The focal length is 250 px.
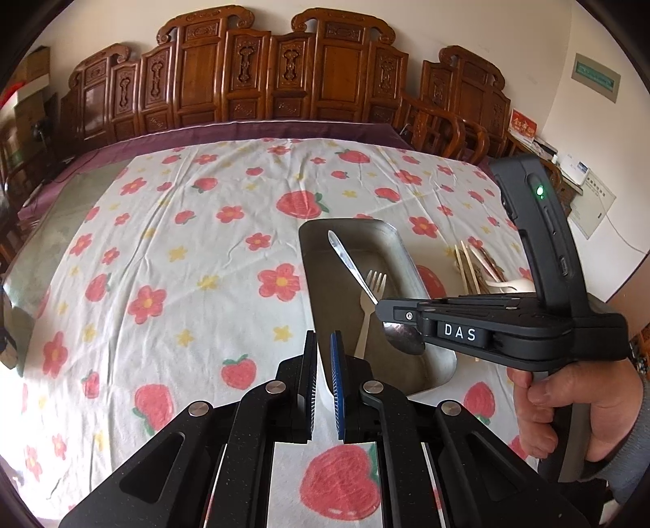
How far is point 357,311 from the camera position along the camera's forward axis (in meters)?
0.277

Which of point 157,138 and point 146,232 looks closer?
point 146,232

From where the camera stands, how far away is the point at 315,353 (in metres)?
0.105

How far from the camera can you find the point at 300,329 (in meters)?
0.256

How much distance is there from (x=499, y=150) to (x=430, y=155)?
3.627ft

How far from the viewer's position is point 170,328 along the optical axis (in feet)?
0.763

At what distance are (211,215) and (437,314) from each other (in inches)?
13.83

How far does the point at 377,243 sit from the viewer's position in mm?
324

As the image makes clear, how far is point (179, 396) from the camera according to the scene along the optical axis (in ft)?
0.625

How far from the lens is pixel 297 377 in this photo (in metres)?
0.090

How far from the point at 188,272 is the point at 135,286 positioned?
0.264ft

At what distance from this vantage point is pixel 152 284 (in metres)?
0.262

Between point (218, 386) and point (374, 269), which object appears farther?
point (374, 269)

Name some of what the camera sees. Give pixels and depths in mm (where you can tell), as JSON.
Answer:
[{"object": "white spoon", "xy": [510, 284], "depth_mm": 325}, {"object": "metal spoon", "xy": [351, 266]}, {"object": "metal tray", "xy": [408, 268], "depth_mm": 270}]

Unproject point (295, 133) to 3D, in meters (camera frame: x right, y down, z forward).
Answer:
(-0.116, -0.578, 0.889)

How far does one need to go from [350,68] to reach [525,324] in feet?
4.336

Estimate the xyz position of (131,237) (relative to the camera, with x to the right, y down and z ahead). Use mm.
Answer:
(-308, -62, 306)

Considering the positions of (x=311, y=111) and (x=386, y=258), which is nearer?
(x=386, y=258)
